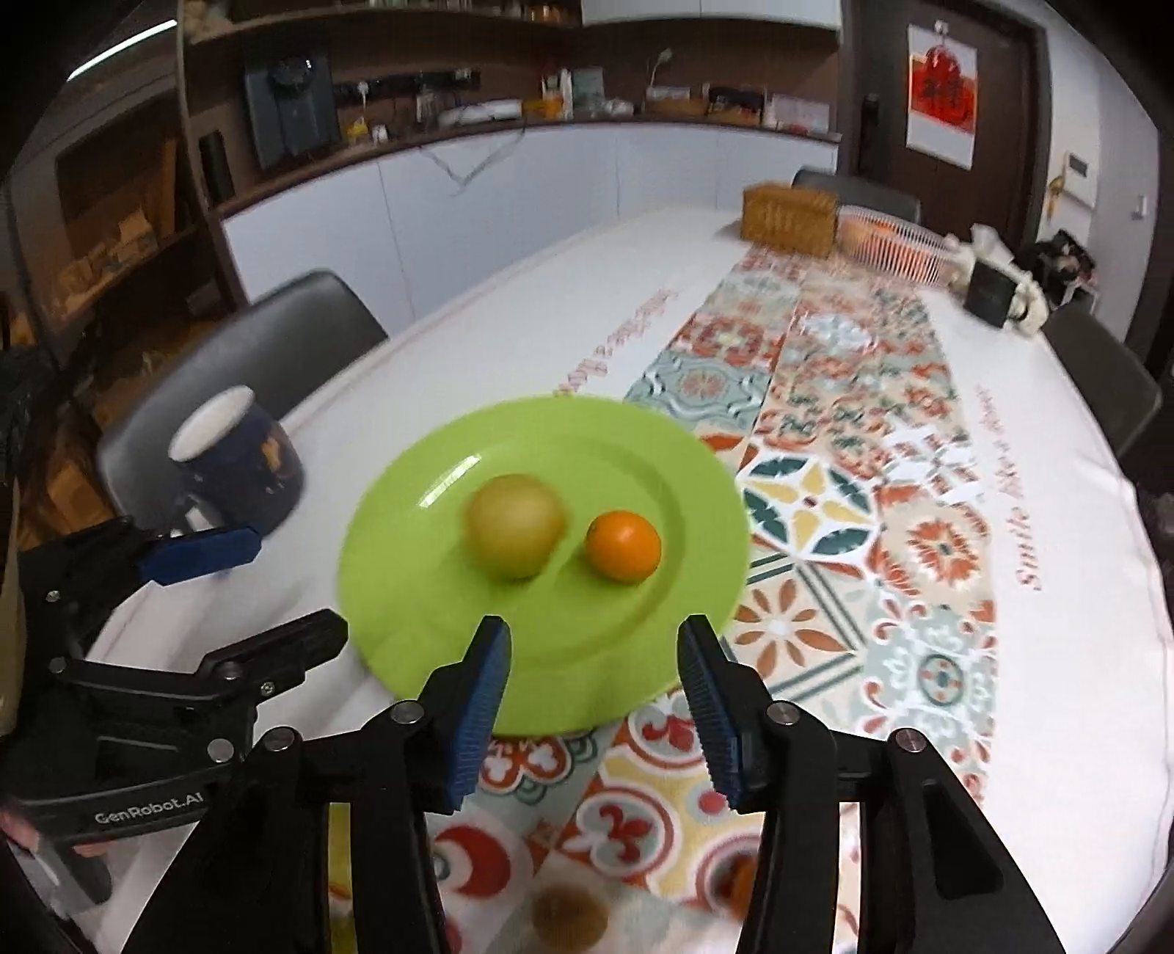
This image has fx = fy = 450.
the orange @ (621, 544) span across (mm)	36
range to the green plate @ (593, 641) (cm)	19.9
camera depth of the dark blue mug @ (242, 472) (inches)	8.9
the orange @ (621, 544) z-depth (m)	0.206
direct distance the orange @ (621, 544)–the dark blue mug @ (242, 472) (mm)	242
